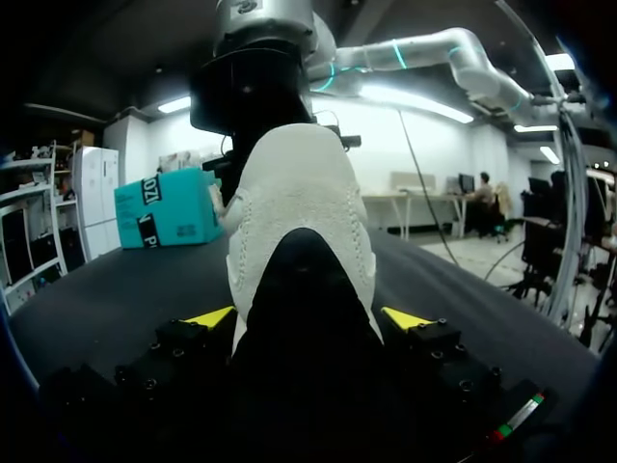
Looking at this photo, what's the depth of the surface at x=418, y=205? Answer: 330cm
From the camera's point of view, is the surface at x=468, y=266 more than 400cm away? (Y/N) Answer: N
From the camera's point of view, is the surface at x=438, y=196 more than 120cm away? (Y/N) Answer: Y
